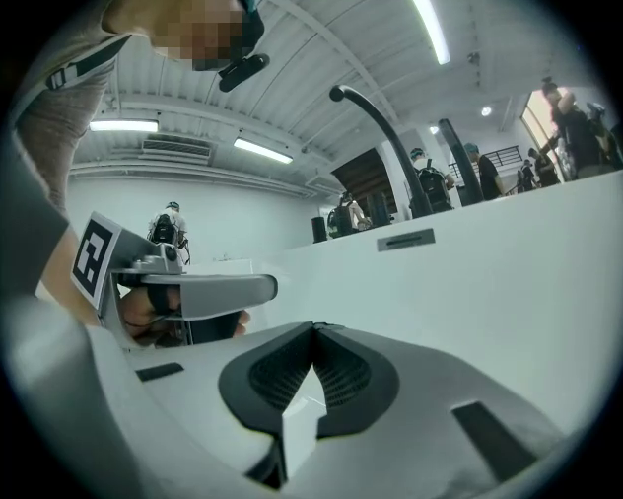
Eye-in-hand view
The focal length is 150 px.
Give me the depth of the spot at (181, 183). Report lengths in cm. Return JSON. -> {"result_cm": 235.8}
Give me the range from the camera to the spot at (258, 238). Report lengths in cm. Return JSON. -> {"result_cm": 343.7}
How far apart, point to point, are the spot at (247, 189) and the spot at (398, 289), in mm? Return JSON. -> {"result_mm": 3928}
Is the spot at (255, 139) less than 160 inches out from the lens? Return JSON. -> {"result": true}
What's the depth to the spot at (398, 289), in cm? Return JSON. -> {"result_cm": 26.3}
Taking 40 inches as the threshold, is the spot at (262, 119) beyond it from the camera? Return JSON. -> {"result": true}
